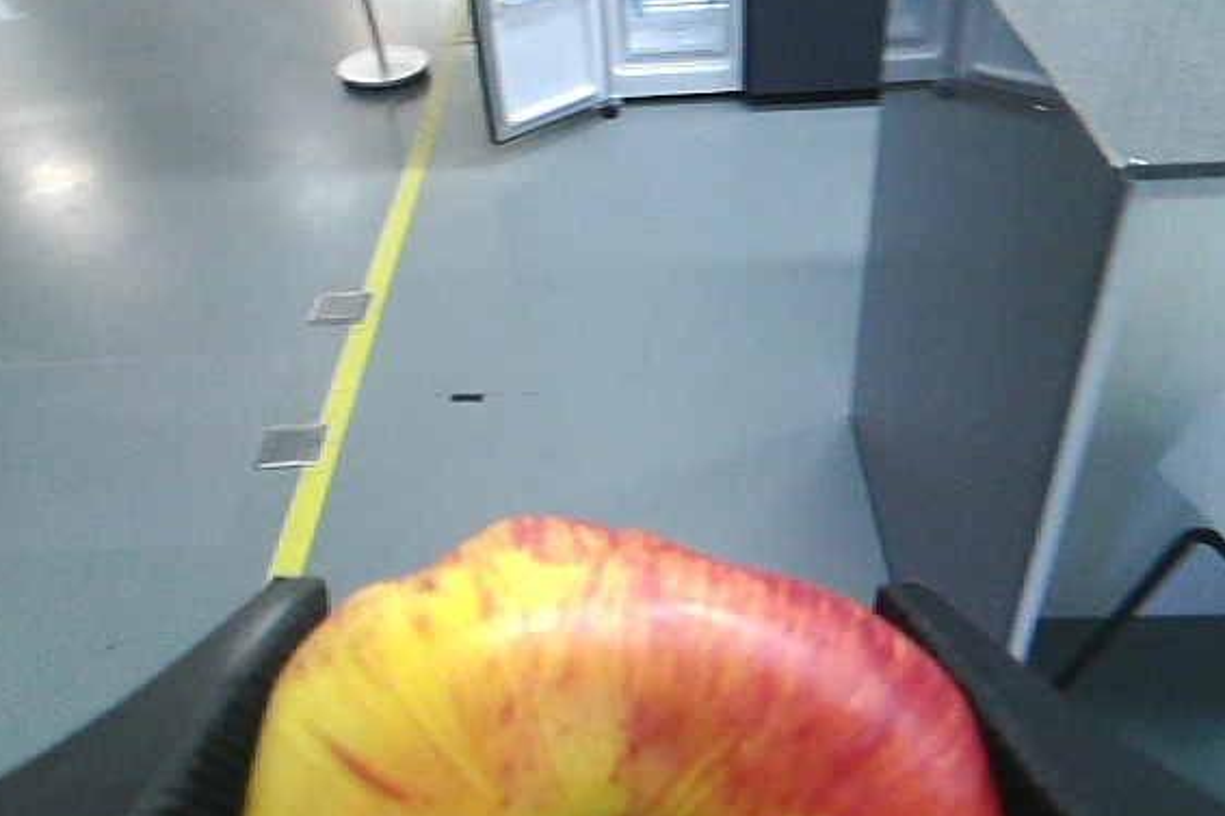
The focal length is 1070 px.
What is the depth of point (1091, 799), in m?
0.078
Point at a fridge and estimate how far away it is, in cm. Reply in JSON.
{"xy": [604, 3], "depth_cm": 276.8}
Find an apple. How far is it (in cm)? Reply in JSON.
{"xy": [576, 732], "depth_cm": 8.3}
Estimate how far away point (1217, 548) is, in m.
1.117
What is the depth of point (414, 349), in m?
2.189
